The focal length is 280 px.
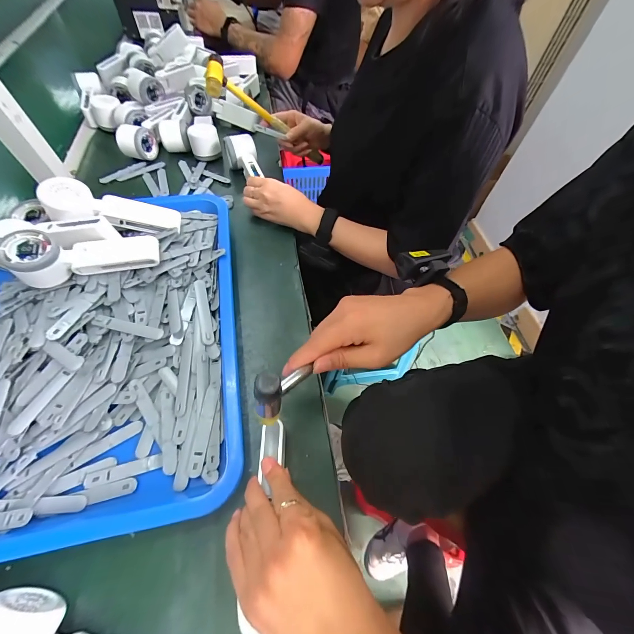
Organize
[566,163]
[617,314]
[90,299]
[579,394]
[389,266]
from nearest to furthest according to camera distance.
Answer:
1. [617,314]
2. [579,394]
3. [90,299]
4. [389,266]
5. [566,163]

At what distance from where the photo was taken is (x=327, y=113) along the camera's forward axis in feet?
3.669

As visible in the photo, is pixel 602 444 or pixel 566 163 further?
pixel 566 163

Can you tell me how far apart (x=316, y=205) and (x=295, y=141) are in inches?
8.16

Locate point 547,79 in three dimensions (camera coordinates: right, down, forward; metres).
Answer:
(1.046, -1.078, 1.293)

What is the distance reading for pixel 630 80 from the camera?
919 mm

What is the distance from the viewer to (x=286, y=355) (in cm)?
39.6

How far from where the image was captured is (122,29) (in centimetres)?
100.5

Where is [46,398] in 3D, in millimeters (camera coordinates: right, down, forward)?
(-307, 92, 323)

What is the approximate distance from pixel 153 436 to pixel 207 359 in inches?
3.99

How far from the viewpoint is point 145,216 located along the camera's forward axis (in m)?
0.427

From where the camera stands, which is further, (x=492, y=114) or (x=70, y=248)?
(x=70, y=248)

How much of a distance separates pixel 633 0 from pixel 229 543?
153.9 cm

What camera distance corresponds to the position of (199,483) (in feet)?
1.003

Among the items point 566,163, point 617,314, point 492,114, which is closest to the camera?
point 617,314

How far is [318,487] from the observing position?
12.40 inches

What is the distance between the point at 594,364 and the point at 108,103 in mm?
962

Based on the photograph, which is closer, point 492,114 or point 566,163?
point 492,114

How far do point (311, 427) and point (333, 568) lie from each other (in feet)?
0.492

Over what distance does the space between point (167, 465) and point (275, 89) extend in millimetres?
1362

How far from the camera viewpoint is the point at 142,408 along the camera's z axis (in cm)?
33.4

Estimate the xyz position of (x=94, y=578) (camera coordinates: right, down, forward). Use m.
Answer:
(-0.213, 0.251, 0.273)

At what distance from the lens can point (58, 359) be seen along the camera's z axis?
0.331 m
